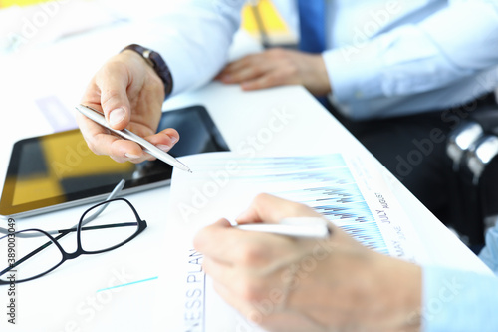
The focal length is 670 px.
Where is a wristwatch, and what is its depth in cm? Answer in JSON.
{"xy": [155, 65], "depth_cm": 75.4}
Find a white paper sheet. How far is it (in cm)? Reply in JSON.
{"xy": [286, 180], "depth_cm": 60.6}
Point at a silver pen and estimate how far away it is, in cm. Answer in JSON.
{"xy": [132, 138], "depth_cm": 60.6}
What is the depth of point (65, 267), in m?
0.561
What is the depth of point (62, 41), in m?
0.984
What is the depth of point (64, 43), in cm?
97.6
